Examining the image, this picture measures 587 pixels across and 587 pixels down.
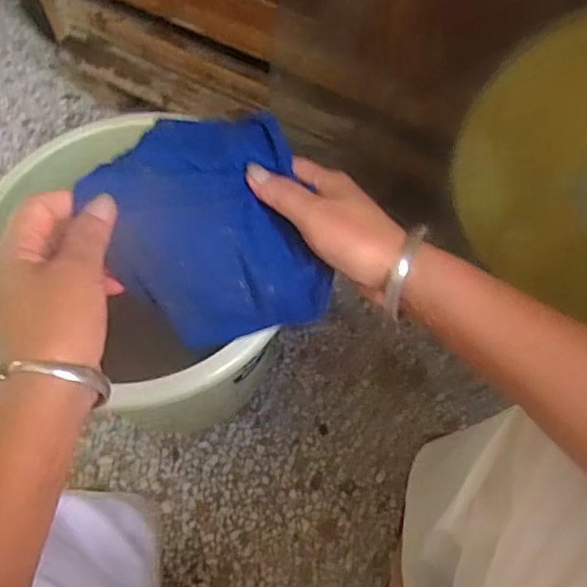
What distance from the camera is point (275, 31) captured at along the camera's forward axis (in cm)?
74.6

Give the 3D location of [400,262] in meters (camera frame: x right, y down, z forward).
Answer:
(0.063, -0.018, 0.340)

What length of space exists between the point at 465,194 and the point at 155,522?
880 mm

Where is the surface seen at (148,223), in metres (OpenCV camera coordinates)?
(-0.089, -0.043, 0.355)

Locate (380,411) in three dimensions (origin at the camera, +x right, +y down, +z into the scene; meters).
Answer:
(0.124, 0.167, 0.823)

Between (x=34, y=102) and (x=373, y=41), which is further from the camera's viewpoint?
(x=34, y=102)

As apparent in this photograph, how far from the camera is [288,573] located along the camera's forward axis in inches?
28.54

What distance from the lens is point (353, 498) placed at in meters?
0.77

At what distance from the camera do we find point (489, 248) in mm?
1258

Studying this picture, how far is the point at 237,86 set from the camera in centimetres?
87.7

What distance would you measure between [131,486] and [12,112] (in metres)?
0.73

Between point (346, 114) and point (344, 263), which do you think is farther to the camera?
point (346, 114)

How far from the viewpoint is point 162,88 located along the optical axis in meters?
0.91

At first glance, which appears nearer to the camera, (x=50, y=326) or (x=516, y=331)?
(x=50, y=326)

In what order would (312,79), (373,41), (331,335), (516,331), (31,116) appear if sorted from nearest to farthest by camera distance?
(516,331), (373,41), (312,79), (331,335), (31,116)

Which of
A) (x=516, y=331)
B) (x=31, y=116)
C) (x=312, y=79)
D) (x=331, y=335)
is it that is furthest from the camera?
(x=31, y=116)

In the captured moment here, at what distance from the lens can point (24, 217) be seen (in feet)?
1.03

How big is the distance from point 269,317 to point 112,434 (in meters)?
0.51

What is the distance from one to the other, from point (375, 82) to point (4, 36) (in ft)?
2.81

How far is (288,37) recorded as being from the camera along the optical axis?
74.0cm

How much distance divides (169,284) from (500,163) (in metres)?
0.97

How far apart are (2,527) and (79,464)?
0.58 metres

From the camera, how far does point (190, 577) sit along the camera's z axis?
720mm
